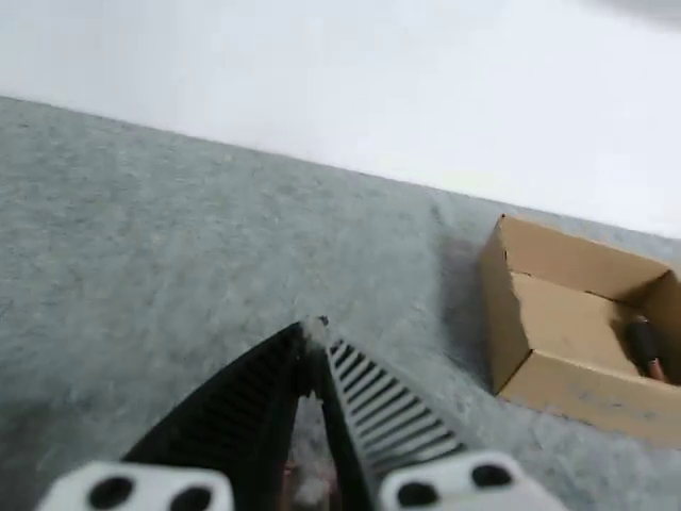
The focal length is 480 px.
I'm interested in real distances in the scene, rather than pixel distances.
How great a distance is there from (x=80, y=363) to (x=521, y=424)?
26.6cm

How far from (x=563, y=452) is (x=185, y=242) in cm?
29.4

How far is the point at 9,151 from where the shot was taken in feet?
1.30

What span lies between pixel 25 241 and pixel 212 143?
0.20 m

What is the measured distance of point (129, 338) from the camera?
0.29m

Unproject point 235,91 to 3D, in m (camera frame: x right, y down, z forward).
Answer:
(-0.100, -0.159, 0.463)

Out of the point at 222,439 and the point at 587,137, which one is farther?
the point at 587,137

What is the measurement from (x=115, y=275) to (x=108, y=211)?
72mm

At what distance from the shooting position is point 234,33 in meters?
0.43

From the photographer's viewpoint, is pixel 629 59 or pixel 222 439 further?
pixel 629 59

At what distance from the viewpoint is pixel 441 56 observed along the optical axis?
0.45 meters

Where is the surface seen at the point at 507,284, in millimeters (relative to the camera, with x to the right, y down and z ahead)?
(122, 21, 350)

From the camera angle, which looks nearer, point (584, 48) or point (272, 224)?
point (272, 224)

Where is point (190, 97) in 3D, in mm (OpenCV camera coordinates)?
(-144, -153, 466)

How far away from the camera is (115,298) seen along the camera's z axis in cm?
30.7

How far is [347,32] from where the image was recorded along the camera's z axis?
43.3 cm

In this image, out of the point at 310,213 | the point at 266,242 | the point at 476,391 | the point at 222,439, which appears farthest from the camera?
the point at 310,213

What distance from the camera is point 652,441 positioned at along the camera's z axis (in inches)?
12.41

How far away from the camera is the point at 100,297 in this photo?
305 millimetres

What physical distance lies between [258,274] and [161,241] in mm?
77

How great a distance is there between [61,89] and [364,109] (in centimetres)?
29.2

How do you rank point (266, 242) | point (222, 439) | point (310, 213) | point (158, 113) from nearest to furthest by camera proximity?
point (222, 439) → point (266, 242) → point (310, 213) → point (158, 113)

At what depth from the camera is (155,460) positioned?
7.8cm
